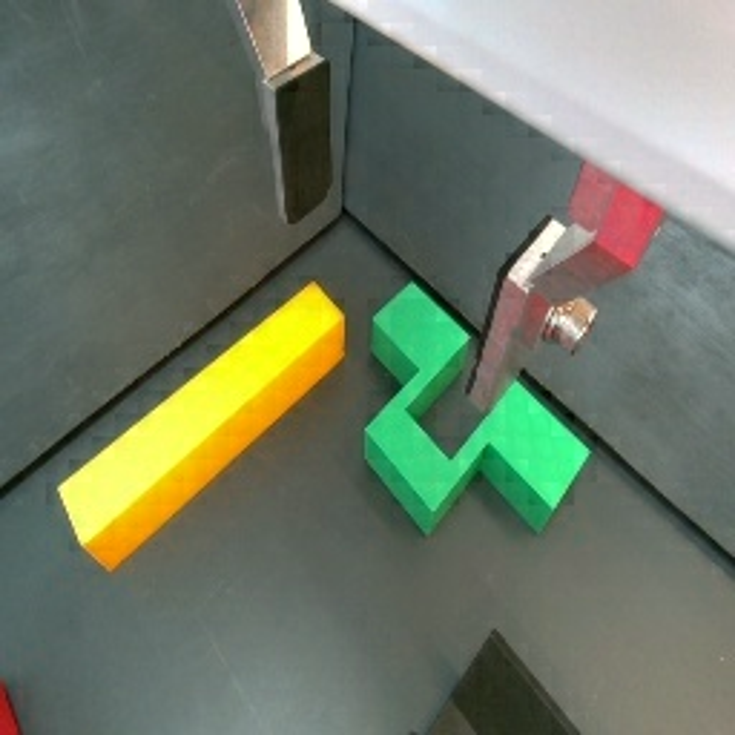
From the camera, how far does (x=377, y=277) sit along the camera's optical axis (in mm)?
406

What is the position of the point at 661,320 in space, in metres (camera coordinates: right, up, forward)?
(0.183, 0.023, 0.269)

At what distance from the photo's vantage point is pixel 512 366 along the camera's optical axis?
0.424ft

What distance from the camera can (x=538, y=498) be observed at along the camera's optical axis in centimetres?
28.1

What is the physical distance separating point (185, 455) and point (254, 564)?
68 mm

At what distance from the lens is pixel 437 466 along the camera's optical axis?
0.939ft

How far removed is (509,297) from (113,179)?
30.6 centimetres

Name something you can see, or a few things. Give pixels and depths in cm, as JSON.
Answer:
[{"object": "green notched block", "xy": [420, 463], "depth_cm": 28.7}]

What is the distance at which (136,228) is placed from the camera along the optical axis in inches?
13.11

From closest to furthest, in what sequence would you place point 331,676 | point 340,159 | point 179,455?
1. point 331,676
2. point 179,455
3. point 340,159

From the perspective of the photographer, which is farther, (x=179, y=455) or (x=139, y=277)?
(x=139, y=277)

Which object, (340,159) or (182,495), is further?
(340,159)

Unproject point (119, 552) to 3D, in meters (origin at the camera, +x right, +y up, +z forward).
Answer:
(-0.150, -0.086, 0.279)

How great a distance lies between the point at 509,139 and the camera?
0.287 meters

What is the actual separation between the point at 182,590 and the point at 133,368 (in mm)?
135

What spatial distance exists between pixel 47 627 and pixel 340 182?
1.117 ft

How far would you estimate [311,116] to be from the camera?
135mm

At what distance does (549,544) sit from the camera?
29.5cm
